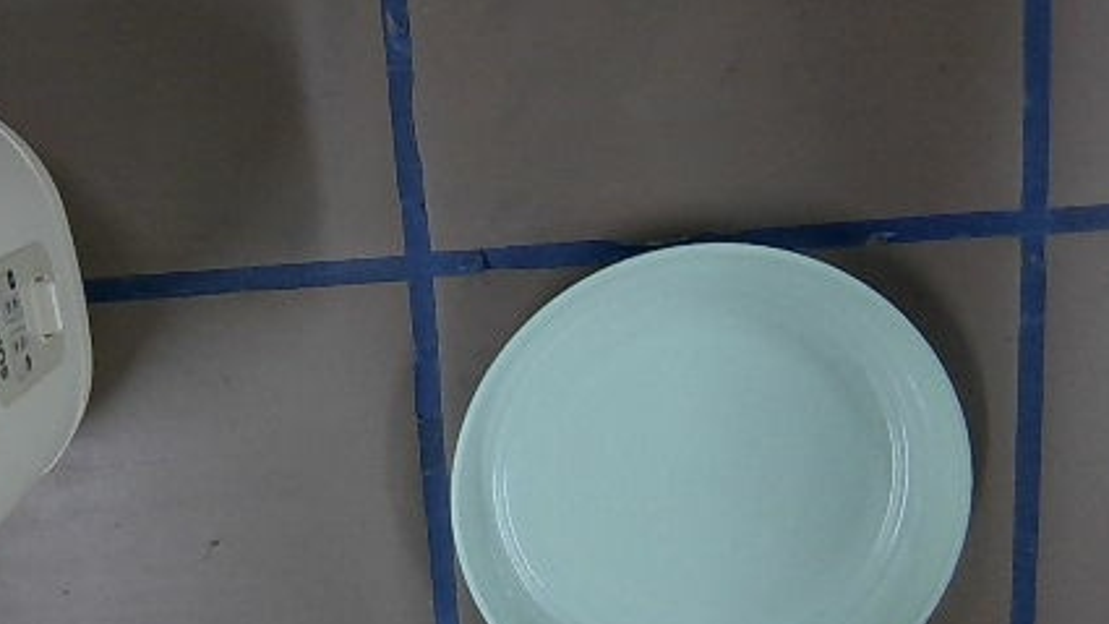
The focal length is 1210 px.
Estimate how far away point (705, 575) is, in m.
0.493
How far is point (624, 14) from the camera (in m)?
0.455
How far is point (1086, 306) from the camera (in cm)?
47.3
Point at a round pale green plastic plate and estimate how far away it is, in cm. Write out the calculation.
Pixel: (716, 471)
Edges: (455, 489), (969, 489)
Apparent span = 969 - 455 = 514 px
Real span ≈ 20.1 cm
Distance = focal length * real span / apparent span = 1210 * 20.1 / 514 = 47.3 cm
